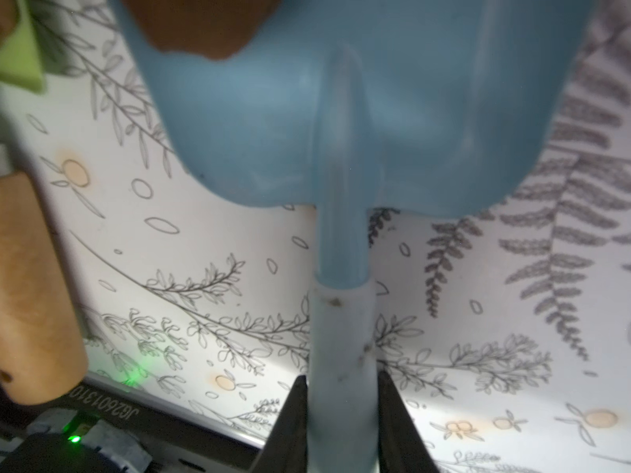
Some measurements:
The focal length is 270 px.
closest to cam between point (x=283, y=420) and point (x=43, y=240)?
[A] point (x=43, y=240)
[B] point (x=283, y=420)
[B] point (x=283, y=420)
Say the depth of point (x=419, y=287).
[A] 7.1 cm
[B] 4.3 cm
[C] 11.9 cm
[A] 7.1 cm
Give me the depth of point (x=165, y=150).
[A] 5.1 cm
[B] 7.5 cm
[B] 7.5 cm
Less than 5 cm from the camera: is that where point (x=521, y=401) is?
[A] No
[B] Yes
[A] No
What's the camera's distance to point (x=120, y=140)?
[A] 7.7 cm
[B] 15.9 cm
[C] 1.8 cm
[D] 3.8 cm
[A] 7.7 cm
